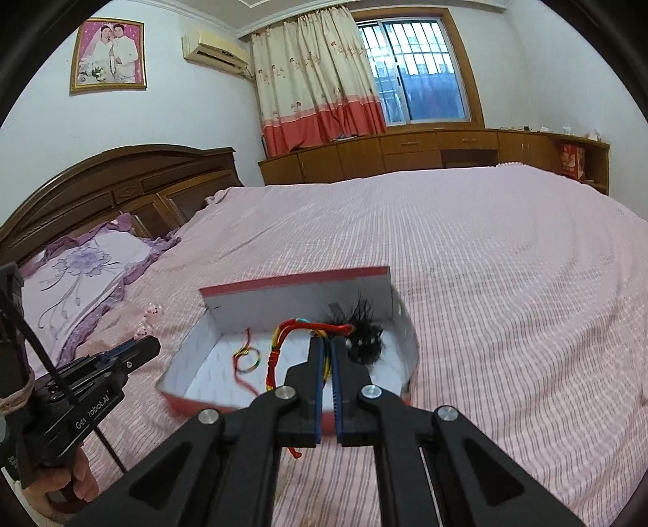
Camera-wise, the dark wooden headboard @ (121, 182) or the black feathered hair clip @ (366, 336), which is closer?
black feathered hair clip
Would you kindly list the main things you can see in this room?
I can see a bed with a wooden headboard, a pillow, an open box with colourful cords, a framed photo, an air conditioner, a curtained window and wooden cabinets.
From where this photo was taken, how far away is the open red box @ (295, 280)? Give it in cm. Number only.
30.4
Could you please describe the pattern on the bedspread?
The bedspread has a fine pink and white checked pattern.
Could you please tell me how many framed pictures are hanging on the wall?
One framed picture.
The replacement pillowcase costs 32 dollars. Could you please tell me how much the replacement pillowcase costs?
The replacement pillowcase costs 32 dollars.
